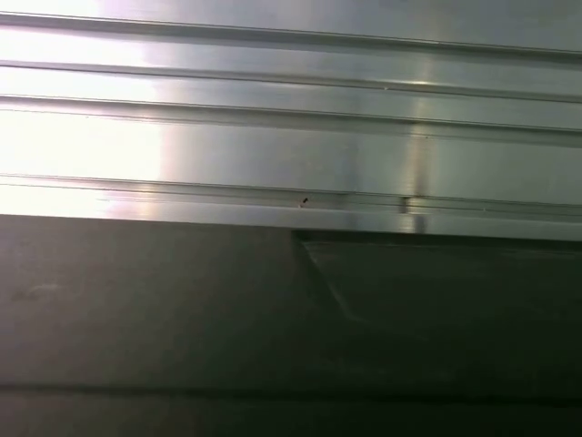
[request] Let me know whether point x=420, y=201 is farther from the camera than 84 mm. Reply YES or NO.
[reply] YES
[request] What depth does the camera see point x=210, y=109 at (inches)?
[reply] Approx. 7.4 in
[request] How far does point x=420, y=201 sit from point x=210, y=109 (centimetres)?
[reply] Approx. 12.5 cm
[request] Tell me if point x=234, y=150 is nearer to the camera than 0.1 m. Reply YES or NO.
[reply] NO
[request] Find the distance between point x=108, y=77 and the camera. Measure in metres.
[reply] Approx. 0.181 m
